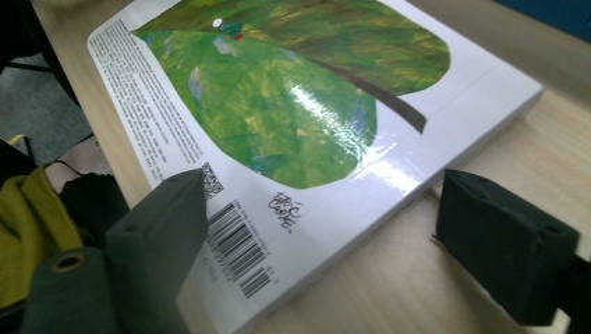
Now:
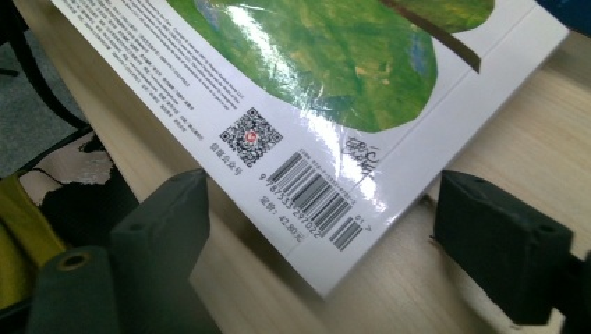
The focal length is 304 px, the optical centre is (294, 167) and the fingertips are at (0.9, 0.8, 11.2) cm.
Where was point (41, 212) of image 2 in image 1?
[59, 199]
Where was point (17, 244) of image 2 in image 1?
[42, 226]
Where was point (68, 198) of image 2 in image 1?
[85, 187]
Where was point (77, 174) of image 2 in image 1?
[93, 166]
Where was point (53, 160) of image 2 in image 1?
[74, 153]
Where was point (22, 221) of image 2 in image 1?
[48, 207]
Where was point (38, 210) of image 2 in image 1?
[57, 197]
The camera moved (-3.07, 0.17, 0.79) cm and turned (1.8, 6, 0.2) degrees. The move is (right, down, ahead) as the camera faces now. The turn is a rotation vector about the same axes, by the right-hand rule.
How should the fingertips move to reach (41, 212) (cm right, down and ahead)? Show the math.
In image 1: (59, 199)
Lens distortion: small
With the camera's turn undone = (59, 199) rotated by (-1.8, -6, -0.2) degrees = (2, 213)
Parallax in x = 2 − 41 = -39 px
Pixels from centre = 2 − 294 = -292 px
Depth = (focal length × move right − pixels from centre × move ahead) ÷ parallax = (304 × (-3.07) − (-292) × 0.79) ÷ (-39) = (-933.28 − (-230.68)) ÷ (-39) = -702.6 ÷ (-39) = 18.0 cm
Right of the camera ≈ -15.2 cm
Down from the camera ≈ 2.7 cm
From the fingertips = (right, down, depth) − fingertips = (-15.2, 2.7, 18.0) − (0.9, 0.8, 11.2) = (-16.1, 1.9, 6.8) cm
Between the fingers? no
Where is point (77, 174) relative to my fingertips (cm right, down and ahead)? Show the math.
In image 1: (93, 166)
Lens distortion: small
With the camera's turn undone = (93, 166) rotated by (-1.8, -6, -0.2) degrees = (44, 177)
Parallax in x = 44 − 77 = -33 px
Pixels from centre = 44 − 294 = -250 px
Depth = (focal length × move right − pixels from centre × move ahead) ÷ parallax = (304 × (-3.07) − (-250) × 0.79) ÷ (-33) = (-933.28 − (-197.5)) ÷ (-33) = -735.78 ÷ (-33) = 22.3 cm
Right of the camera ≈ -16.1 cm
Down from the camera ≈ 0.5 cm
From the fingertips = (right, down, depth) − fingertips = (-16.1, 0.5, 22.3) − (0.9, 0.8, 11.2) = (-17.0, -0.3, 11.1) cm
Between the fingers? no
